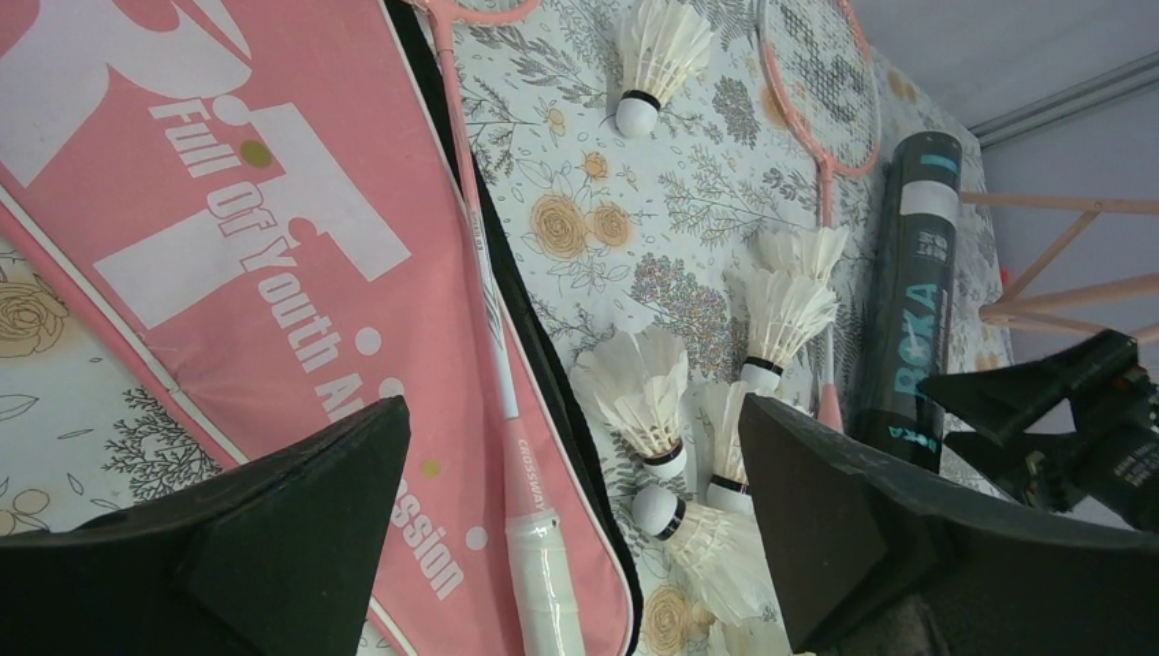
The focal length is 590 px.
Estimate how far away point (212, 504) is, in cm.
7.8
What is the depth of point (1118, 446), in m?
0.375
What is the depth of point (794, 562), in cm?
11.2
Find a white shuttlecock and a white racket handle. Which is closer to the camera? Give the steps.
White shuttlecock: at (666, 33), depth: about 36.8 cm
White racket handle: at (537, 554), depth: about 25.1 cm
Comparison: 25.1 < 36.8
Answer: white racket handle
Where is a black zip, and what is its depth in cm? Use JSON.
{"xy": [548, 372], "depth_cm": 30.7}
